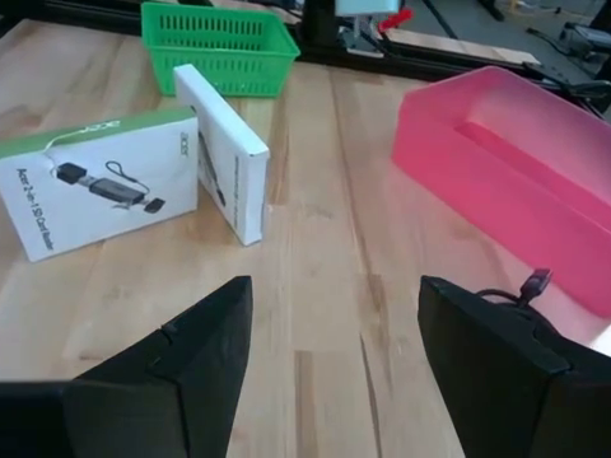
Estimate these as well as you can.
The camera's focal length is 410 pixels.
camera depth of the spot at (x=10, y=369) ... 8.6 inches
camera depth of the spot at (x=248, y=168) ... 9.9 inches
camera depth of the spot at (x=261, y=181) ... 10.5 inches
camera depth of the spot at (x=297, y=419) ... 9.0 inches
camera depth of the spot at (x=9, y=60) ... 16.5 inches
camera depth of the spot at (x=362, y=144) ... 16.9 inches
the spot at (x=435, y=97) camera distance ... 16.1 inches
